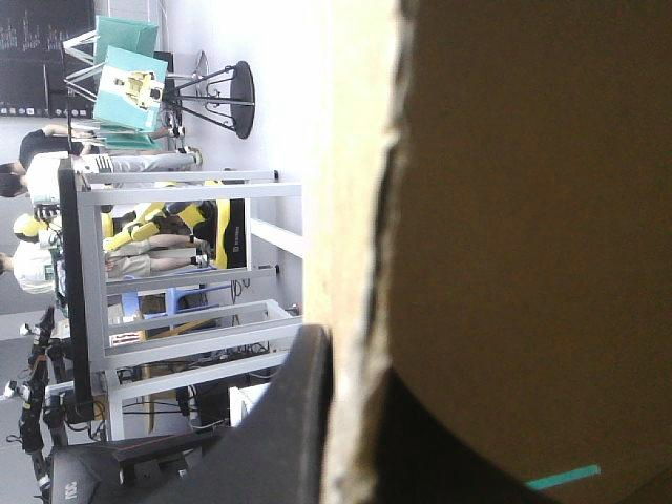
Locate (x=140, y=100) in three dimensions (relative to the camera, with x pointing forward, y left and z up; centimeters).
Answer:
(318.5, 116.7, 76.9)

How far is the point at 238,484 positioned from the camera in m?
0.06

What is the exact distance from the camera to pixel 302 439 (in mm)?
72

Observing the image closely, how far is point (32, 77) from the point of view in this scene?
3.90 metres

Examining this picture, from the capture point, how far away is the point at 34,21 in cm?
383.0

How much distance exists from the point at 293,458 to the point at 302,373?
2.5 cm

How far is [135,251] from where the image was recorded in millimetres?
3229

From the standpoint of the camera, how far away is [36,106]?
3946 mm

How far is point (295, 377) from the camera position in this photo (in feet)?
0.30

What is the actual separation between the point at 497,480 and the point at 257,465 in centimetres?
2.9

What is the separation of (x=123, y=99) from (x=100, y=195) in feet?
5.35

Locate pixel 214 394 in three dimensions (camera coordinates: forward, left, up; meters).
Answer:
(2.616, 0.587, -0.844)

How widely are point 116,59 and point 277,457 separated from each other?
136.72 inches

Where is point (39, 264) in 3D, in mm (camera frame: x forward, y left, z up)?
(3349, 1867, -243)

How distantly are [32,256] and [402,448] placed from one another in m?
3.80

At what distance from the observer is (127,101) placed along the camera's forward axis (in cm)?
316.2

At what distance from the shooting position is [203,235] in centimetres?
326.8

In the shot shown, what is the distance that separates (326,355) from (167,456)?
1690 mm
